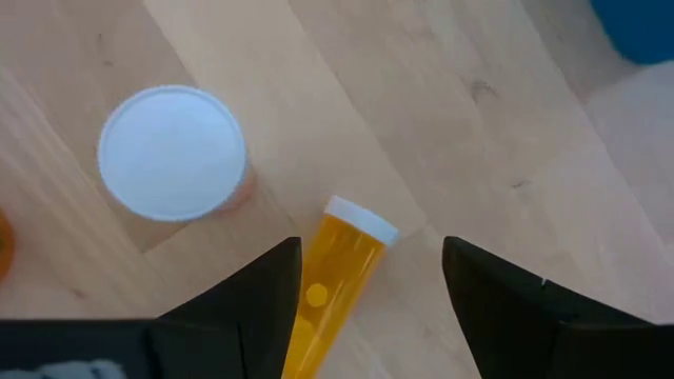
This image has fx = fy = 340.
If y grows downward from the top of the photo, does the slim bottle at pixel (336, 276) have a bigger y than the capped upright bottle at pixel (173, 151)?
Yes.
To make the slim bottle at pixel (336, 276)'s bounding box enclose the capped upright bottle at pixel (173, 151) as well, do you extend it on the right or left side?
Left.
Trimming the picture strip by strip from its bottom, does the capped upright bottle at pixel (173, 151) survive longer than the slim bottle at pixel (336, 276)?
Yes.
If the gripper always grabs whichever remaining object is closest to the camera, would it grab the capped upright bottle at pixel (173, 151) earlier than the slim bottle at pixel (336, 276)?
Yes.
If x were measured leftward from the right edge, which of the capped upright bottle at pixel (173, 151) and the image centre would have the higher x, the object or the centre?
The object.
